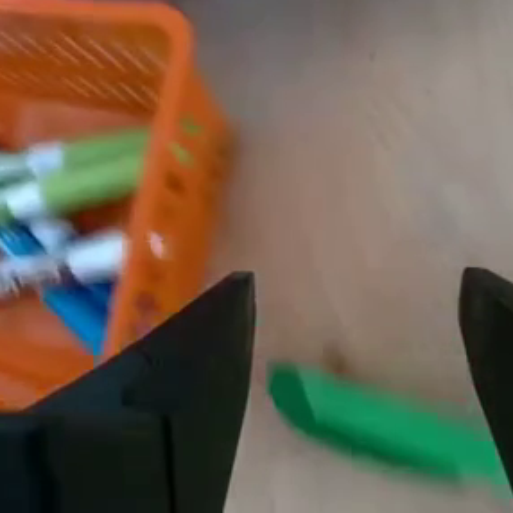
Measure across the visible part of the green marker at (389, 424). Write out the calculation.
Real size ≈ 1.7 cm
Opposite edges: (378, 461), (398, 397)
Apparent size = sqrt((398 - 378)^2 + (461 - 397)^2) = 67 px
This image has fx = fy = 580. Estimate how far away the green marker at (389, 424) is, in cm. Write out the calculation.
Depth = focal length * real size / apparent size = 580 * 1.7 / 67 = 14.7 cm
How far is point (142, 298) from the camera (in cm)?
13.1
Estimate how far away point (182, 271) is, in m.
0.155
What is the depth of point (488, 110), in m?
0.161
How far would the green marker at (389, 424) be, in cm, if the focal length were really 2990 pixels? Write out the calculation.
Depth = focal length * real size / apparent size = 2990 * 1.7 / 67 = 75.9 cm
